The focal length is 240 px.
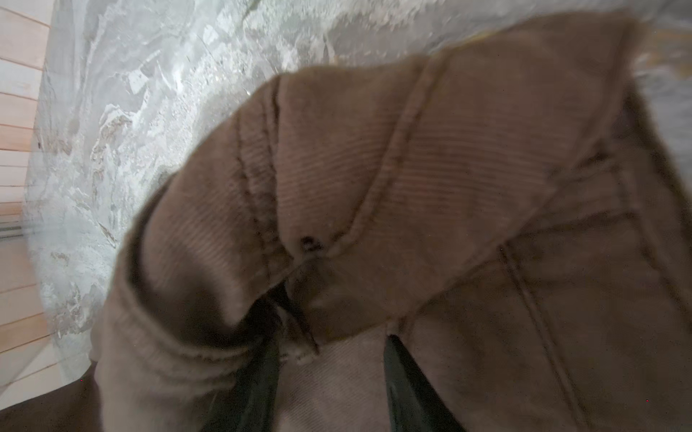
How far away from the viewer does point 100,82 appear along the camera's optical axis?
263mm

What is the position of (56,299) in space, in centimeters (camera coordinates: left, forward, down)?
(54.0, 47.9, 16.3)

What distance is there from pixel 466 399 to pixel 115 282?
125mm

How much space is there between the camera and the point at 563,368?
0.258 feet

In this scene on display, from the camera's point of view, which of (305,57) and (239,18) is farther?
(239,18)

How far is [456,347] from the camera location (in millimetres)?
97

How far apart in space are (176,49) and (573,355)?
0.273 metres

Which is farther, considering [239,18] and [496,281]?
[239,18]

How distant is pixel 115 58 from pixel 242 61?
18.6 cm

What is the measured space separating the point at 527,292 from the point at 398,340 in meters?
0.046

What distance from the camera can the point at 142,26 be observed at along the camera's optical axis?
206mm

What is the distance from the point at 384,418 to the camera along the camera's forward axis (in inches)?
4.75

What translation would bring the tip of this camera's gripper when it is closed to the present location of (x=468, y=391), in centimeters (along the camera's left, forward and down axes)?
(-5.6, 0.1, 1.6)

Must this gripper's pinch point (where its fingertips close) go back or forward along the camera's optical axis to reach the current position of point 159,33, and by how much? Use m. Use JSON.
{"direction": "forward", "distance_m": 0.100}

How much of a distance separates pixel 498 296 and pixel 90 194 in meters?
0.438

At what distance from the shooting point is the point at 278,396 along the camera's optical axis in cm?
15.5

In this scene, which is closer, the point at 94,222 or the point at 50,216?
the point at 94,222

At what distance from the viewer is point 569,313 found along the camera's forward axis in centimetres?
7.7

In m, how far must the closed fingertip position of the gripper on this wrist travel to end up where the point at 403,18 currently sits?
0.130

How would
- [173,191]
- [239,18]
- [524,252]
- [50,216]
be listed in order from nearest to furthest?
[173,191] → [524,252] → [239,18] → [50,216]

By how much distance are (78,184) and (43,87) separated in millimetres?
176

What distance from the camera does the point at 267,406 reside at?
0.079 m

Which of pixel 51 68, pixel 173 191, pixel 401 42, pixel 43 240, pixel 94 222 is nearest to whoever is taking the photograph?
pixel 173 191

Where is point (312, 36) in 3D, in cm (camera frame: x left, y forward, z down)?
(0.9, 12.4, -8.5)

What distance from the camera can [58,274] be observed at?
1.487 ft

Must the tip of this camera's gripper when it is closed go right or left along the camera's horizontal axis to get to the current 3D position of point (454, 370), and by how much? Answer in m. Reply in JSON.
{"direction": "right", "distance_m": 0.052}

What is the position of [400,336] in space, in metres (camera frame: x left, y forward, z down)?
(-0.032, 0.109, 0.053)
